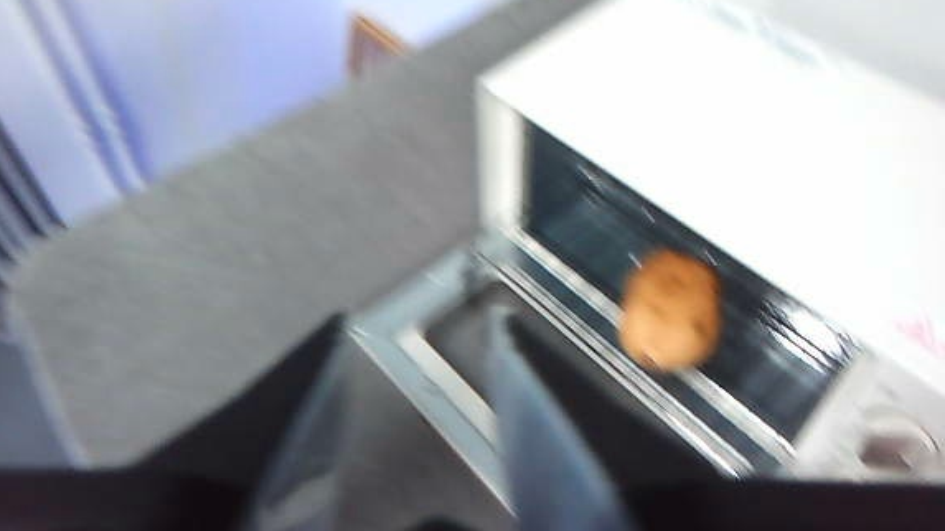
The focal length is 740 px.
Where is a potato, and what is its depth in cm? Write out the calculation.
Location: (670, 309)
Edge pixels: (669, 249), (669, 371)
Size in pixels = 371 - 249 = 122 px
True size ≈ 8.3 cm
Depth = focal length × true size / size in pixels = 740 × 8.3 / 122 = 50.3 cm
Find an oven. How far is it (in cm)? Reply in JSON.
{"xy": [746, 122], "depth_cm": 50.1}
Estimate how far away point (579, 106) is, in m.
0.523
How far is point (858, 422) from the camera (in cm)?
42.0
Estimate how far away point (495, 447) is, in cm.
52.4
